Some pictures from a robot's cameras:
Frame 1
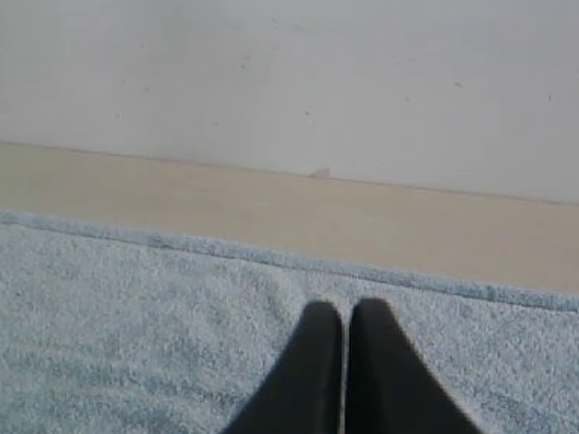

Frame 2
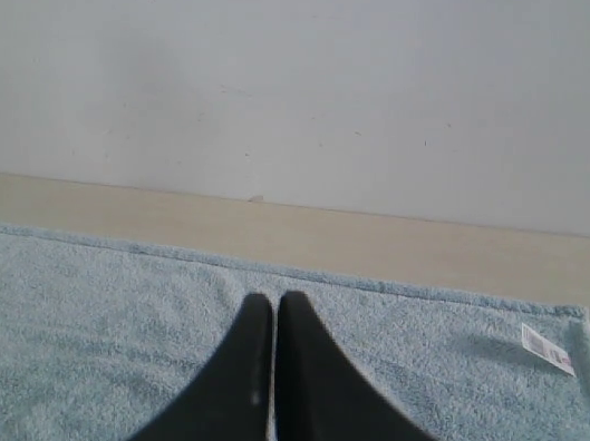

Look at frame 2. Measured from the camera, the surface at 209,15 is 606 millimetres away.
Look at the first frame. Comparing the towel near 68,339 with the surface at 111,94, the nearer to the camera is the towel near 68,339.
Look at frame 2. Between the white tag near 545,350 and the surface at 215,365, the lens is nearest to the surface at 215,365.
